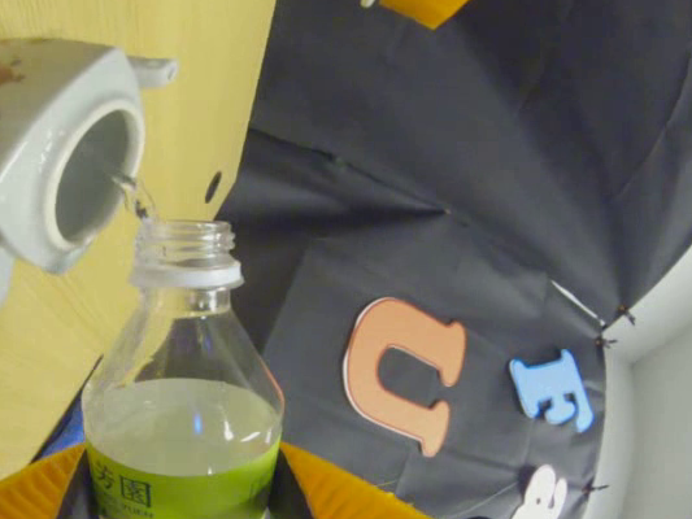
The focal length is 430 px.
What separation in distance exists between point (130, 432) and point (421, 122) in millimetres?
969

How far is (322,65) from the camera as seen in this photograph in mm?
835

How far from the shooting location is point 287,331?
70.8 centimetres

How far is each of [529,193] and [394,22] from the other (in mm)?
592

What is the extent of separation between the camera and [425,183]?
1055 mm

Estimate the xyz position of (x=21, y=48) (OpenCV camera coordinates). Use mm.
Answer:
(-90, -77, 82)

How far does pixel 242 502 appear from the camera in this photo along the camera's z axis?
0.317 ft

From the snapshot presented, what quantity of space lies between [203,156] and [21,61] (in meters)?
0.480

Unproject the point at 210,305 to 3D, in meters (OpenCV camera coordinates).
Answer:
(-0.035, 0.014, 0.105)

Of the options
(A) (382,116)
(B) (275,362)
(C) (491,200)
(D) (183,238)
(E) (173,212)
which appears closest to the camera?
(D) (183,238)

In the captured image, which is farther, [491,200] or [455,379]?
[491,200]

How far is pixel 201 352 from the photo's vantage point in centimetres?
9.9

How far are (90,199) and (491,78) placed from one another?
948mm

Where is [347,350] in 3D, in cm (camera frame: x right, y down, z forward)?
(0.9, 18.8, 75.1)

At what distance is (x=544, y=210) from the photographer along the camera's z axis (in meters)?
1.080

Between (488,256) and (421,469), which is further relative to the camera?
(488,256)

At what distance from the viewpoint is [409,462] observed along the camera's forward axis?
704mm

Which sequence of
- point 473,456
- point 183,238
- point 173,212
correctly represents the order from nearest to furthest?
point 183,238 → point 173,212 → point 473,456

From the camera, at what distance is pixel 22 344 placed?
0.235m

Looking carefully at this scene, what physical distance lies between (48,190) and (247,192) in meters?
0.814

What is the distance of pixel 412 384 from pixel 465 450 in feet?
0.746

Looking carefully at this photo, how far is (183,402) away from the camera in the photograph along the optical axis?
0.303ft

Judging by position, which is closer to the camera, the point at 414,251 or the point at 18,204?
the point at 18,204
